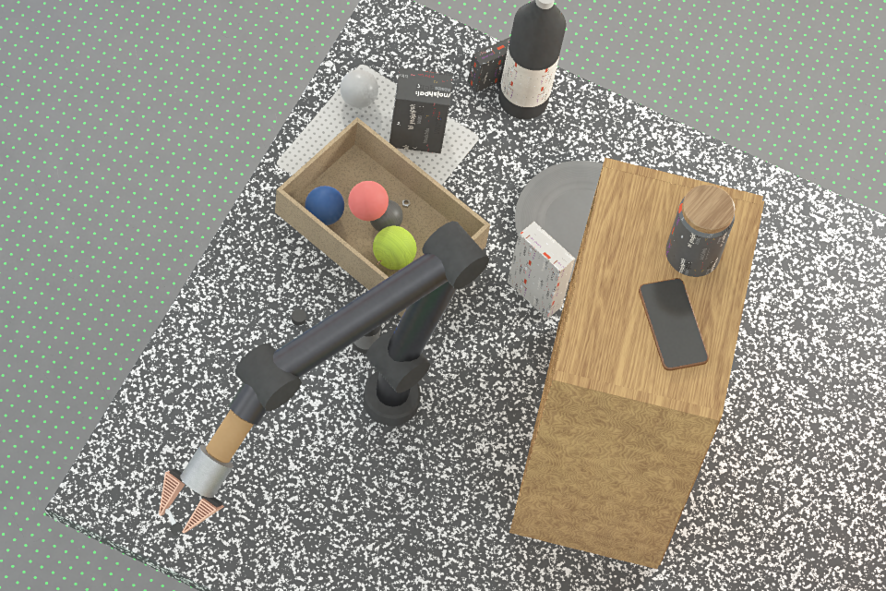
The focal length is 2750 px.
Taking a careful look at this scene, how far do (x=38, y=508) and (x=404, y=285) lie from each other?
56.68 inches

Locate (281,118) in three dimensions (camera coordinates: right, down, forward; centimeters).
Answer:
(-34.1, -37.2, 579.9)

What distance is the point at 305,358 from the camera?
13.655 ft

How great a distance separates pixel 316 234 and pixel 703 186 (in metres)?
0.872

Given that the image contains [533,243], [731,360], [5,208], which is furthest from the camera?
[5,208]

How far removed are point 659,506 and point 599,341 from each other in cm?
36.3

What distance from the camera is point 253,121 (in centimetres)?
578.9

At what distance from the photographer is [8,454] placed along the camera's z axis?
5372mm

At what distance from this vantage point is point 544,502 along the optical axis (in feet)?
14.040

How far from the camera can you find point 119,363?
216.11 inches

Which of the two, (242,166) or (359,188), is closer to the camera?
(359,188)

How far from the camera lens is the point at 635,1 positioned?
6.029 meters

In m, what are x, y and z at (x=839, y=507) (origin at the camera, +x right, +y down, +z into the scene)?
(0.645, 0.345, 4.478)

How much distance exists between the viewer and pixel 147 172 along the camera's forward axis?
18.720 ft

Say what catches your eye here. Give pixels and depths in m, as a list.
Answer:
- phone (673, 324): 3.980 m

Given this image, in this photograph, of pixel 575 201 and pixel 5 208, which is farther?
pixel 5 208

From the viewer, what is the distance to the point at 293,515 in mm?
4381

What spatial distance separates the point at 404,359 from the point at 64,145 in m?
1.627
